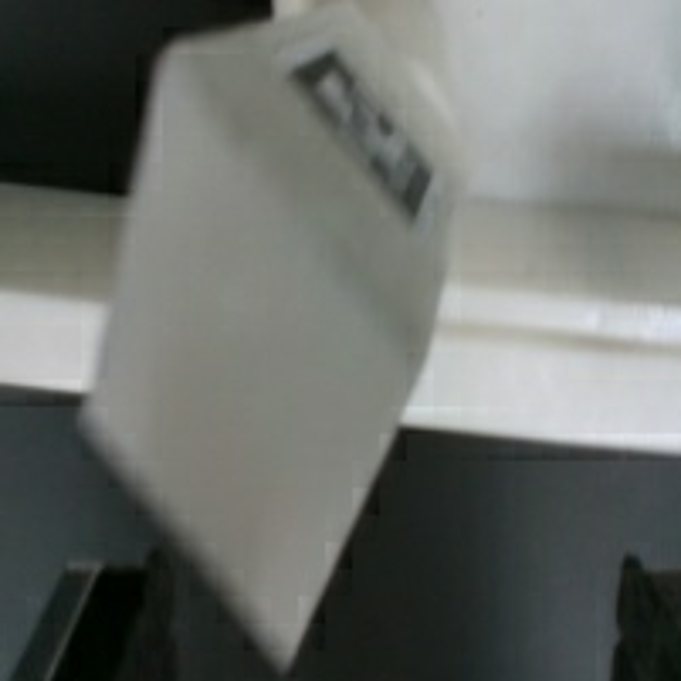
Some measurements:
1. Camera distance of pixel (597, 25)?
0.137 m
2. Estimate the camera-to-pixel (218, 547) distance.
0.064 m
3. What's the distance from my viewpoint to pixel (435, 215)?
0.077 m
